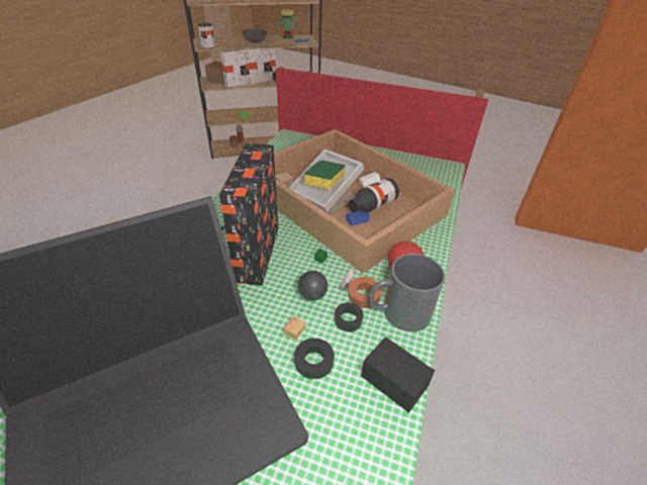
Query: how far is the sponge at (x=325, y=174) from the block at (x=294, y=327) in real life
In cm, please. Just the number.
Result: 38
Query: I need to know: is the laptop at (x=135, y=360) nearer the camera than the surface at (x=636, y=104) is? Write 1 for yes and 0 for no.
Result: 1
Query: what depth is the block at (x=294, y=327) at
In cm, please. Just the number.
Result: 67
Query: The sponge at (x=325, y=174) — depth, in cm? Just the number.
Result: 90
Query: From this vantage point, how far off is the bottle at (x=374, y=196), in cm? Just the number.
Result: 88
